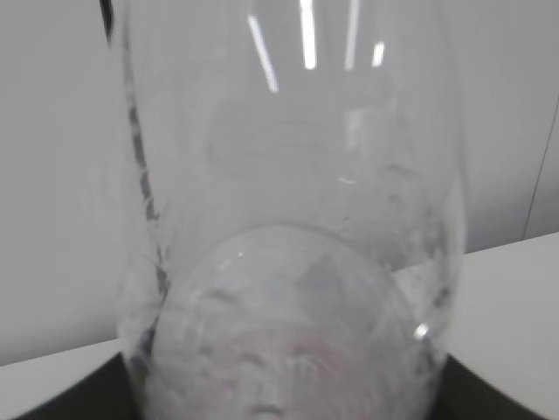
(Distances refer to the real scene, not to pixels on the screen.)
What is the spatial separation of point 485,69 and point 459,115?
0.130 feet

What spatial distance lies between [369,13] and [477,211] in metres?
0.23

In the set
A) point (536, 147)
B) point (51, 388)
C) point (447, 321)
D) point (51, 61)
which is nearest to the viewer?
point (51, 61)

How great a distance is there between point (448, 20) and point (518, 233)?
256mm

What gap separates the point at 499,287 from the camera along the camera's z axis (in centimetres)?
37.4

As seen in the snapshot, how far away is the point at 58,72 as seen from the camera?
0.802 feet

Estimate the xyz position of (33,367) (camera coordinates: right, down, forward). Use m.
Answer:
(-0.173, 0.120, 0.304)

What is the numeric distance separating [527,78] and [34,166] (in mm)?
386

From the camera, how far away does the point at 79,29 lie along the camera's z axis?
239 millimetres

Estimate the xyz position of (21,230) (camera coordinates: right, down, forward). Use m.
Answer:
(-0.166, 0.022, 0.279)

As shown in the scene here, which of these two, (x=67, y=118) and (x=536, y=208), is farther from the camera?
(x=536, y=208)

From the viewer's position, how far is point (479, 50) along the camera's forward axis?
0.34 meters

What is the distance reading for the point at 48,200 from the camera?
10.85 inches

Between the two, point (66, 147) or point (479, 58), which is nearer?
point (66, 147)

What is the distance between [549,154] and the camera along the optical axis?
1.391ft

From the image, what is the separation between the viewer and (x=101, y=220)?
29.4cm

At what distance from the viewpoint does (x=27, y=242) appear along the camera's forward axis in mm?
284

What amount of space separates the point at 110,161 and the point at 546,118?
379mm

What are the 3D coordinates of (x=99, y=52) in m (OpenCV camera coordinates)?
(-0.103, -0.081, 0.247)

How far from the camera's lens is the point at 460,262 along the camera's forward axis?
16.05 inches

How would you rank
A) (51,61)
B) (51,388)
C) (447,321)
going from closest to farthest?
(51,61) < (51,388) < (447,321)

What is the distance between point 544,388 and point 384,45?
254 millimetres
